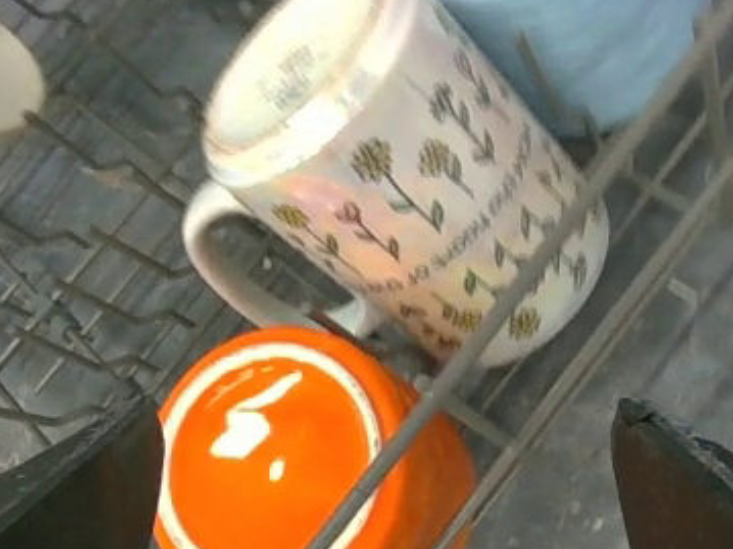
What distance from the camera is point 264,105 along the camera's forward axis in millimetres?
270

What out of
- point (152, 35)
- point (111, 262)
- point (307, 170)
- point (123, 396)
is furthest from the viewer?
point (152, 35)

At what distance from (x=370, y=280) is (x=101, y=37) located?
0.33 m

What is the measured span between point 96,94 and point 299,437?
34.4 cm

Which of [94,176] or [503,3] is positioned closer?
[503,3]

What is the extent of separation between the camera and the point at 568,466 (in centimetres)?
34.3

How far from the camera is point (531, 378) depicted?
357 mm

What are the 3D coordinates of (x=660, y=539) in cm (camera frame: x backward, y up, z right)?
(-12.2, -3.8, 4.2)

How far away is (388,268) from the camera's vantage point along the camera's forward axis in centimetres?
27.1

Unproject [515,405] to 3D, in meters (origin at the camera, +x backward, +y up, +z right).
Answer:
(-0.355, -0.053, 0.061)

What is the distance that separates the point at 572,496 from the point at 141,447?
240 millimetres

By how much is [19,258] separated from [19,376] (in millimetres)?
72

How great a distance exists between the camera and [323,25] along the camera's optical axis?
10.68 inches

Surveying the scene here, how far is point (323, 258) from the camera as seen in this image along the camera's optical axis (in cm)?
27.7

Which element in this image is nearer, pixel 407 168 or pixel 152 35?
pixel 407 168

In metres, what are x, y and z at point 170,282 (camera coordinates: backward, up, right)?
(-0.455, -0.005, -0.100)

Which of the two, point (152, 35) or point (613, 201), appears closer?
point (613, 201)

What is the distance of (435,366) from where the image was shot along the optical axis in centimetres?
32.3

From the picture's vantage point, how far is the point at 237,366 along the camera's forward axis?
0.26 meters

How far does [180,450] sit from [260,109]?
0.10 m

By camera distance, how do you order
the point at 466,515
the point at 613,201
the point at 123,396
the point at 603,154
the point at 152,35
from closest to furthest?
the point at 466,515 → the point at 603,154 → the point at 613,201 → the point at 123,396 → the point at 152,35

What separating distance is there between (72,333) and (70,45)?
0.640 feet

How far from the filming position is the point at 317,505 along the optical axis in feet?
0.79
